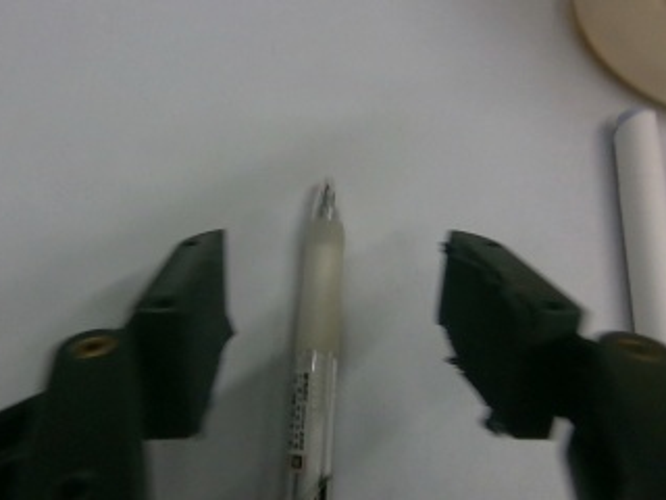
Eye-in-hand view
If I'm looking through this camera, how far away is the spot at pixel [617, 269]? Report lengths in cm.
15.6 centimeters.

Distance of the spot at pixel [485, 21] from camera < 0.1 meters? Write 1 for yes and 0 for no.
0

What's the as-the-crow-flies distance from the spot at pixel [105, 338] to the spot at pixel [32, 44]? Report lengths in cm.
13.9 centimeters.

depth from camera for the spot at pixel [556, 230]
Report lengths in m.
0.158 meters.

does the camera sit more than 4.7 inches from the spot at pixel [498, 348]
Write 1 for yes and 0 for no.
0

